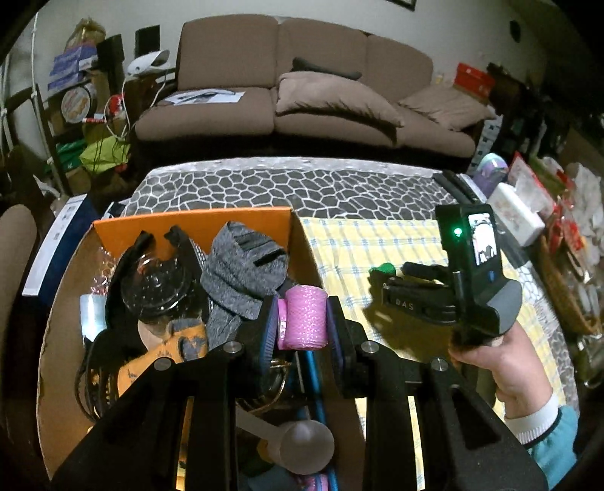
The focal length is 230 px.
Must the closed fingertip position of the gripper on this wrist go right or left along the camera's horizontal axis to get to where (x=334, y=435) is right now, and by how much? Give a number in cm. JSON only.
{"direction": "right", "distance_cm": 2.6}

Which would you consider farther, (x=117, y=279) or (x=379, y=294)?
(x=379, y=294)

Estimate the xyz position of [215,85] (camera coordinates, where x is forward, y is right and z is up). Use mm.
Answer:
(1060, -489, 918)

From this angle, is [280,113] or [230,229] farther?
[280,113]

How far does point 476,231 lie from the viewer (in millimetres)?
148

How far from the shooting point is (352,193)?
1.407ft

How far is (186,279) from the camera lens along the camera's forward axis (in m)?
0.190

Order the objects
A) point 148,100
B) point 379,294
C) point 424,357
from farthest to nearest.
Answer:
point 148,100 → point 379,294 → point 424,357

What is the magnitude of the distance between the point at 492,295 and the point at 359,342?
14.5cm

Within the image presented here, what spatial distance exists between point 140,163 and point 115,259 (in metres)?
0.922

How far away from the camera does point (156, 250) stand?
216 mm

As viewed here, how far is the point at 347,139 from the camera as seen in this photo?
0.884m

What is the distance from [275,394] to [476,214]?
21.1 cm

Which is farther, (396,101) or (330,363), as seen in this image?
(396,101)

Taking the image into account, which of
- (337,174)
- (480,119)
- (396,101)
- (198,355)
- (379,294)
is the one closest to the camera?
(198,355)

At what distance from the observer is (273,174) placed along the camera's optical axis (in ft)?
1.433

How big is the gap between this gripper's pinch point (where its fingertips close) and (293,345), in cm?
2.8

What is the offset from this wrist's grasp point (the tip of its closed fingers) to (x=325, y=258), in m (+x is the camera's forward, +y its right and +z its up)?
(0.173, 0.034, 0.015)

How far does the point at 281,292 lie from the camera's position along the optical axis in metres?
0.200

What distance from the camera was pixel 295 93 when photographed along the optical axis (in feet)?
2.488

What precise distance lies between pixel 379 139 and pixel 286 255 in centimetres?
90.7

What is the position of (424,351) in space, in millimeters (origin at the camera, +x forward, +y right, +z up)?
(229, 149, -130)

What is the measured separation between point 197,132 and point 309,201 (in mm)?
660

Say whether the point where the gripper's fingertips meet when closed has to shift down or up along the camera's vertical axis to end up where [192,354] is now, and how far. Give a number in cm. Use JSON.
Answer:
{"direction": "down", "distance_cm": 4.2}

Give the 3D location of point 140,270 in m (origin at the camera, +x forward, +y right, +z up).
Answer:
(0.188, -0.155, -0.027)

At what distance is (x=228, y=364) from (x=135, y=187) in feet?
4.170

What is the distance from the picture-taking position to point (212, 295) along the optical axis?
0.170m
